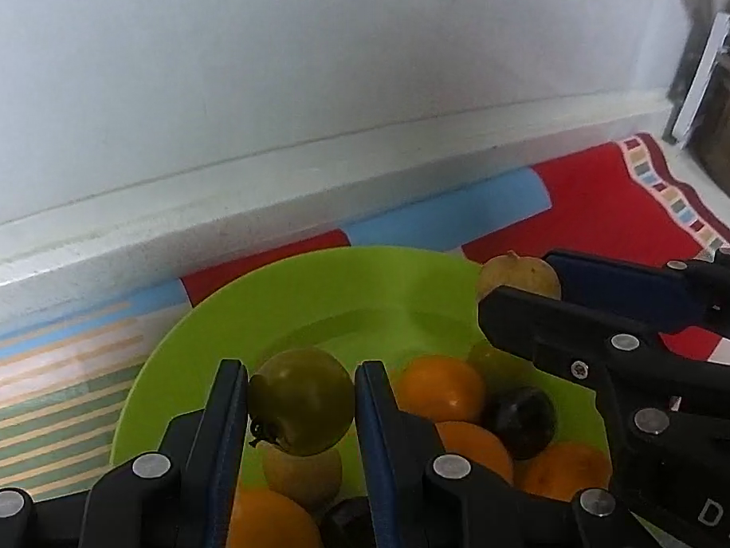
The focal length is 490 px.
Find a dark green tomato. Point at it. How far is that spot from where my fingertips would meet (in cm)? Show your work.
Where the fingertips would meet: pixel (299, 377), depth ~ 13.1 cm
Dark green tomato: pixel (304, 391), depth ~ 11.2 cm
Ahead = object depth - fingertip depth = 11.2 - 13.1 = -1.9 cm
Right of the fingertips ~ 0.1 cm
Down from the fingertips ~ -0.2 cm
Distance = sqrt(ahead**2 + right**2 + down**2) = sqrt((-1.9)**2 + 0.1**2 + (-0.2)**2) = 1.9 cm
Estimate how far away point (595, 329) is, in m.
0.100
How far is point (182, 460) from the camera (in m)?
0.081
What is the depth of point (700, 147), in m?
0.399
